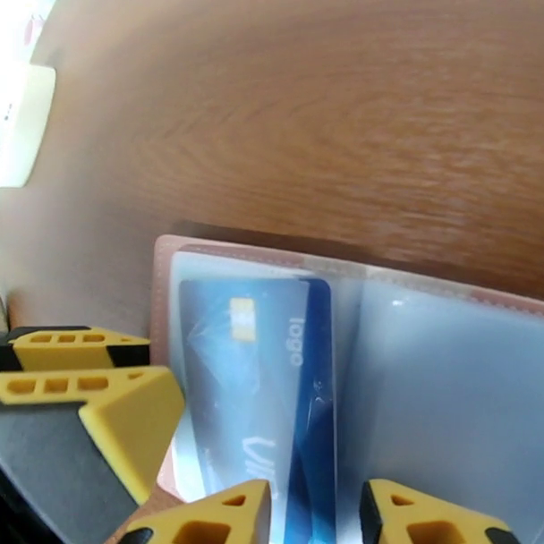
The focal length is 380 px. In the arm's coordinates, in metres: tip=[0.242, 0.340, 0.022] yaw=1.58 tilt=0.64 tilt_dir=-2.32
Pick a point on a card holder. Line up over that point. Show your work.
Card holder: pixel (497, 385)
Spot straight below the gripper: (352, 470)
Gap right in the image ≈ 0.036 m
Gap up in the image ≈ 0.029 m
Image right, in the arm's axes = (cos(yaw), sin(yaw)) = (cos(1.58), sin(1.58)) = (-0.009, 1.000)
Image up, in the arm's axes = (-sin(yaw), cos(yaw)) = (-1.000, -0.009)
Move = gap right * image right + gap up * image up = 0.036 * (-0.009, 1.000) + 0.029 * (-1.000, -0.009) = (-0.029, 0.036) m
Goal = tip + move = (0.242, 0.340) + (-0.029, 0.036) = (0.213, 0.376) m
Distance to move = sqrt((-0.029)^2 + 0.036^2) = 0.046 m
Lined up already (within 0.02 m)? 0.046 >= 0.02, so no
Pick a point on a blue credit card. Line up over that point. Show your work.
Blue credit card: pixel (247, 376)
Spot straight below the gripper: (352, 470)
Gap right in the image ≈ -0.030 m
Gap up in the image ≈ 0.026 m
Image right, in the arm's axes = (cos(yaw), sin(yaw)) = (cos(1.58), sin(1.58)) = (-0.009, 1.000)
Image up, in the arm's axes = (-sin(yaw), cos(yaw)) = (-1.000, -0.009)
Move = gap right * image right + gap up * image up = -0.030 * (-0.009, 1.000) + 0.026 * (-1.000, -0.009) = (-0.026, -0.030) m
Goal = tip + move = (0.242, 0.340) + (-0.026, -0.030) = (0.216, 0.310) m
Distance to move = sqrt((-0.026)^2 + (-0.030)^2) = 0.040 m
Lined up already (within 0.02 m)? 0.040 >= 0.02, so no
